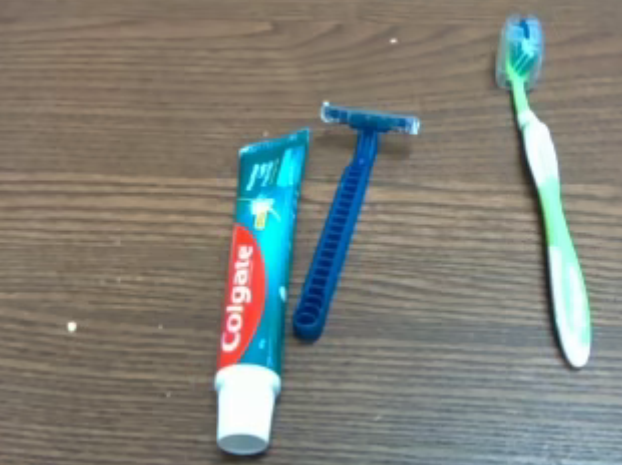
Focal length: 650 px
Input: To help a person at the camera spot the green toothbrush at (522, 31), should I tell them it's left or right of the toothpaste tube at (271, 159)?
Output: right
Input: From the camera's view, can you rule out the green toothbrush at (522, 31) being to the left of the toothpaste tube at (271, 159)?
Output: yes
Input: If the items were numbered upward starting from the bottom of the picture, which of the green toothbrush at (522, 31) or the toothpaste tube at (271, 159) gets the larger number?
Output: the green toothbrush
